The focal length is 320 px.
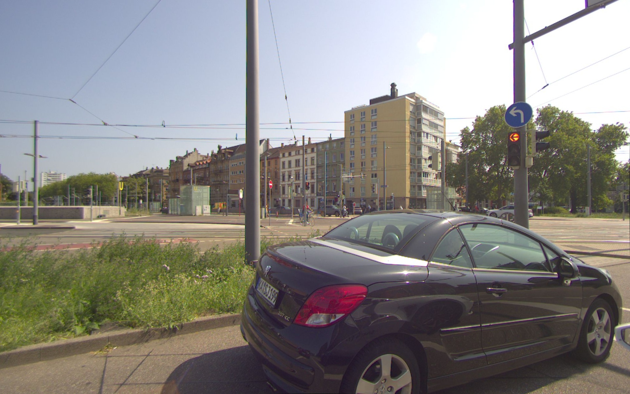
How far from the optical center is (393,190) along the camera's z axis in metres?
66.4

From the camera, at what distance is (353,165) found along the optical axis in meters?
73.4

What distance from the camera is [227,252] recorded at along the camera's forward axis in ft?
24.3

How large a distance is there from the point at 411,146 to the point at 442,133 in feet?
55.3

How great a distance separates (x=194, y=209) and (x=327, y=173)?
39.4 m

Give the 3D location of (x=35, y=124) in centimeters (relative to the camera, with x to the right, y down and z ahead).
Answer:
(-2013, -514, 2305)

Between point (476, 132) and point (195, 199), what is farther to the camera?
point (476, 132)

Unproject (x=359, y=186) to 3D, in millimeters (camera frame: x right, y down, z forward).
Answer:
(9371, -2763, 72521)

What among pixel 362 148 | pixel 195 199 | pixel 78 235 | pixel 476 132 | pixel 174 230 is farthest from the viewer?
pixel 362 148

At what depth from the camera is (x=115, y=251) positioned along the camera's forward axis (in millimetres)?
5968

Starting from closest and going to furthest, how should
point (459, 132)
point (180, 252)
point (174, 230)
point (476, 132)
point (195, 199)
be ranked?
point (180, 252)
point (174, 230)
point (195, 199)
point (476, 132)
point (459, 132)

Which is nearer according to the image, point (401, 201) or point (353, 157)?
point (401, 201)

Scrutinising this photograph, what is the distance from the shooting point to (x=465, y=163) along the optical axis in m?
62.3

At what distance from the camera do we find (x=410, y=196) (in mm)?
67123

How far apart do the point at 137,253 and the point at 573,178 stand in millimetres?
73701

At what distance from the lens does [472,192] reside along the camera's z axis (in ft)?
190

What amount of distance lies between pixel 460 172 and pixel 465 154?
350 centimetres

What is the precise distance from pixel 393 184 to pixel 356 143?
517 inches

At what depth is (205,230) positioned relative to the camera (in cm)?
1728

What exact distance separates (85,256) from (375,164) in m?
66.4

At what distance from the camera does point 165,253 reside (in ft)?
20.6

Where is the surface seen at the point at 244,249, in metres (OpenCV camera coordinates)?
(-1.35, 0.89, 5.99)

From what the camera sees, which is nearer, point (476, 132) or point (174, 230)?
point (174, 230)
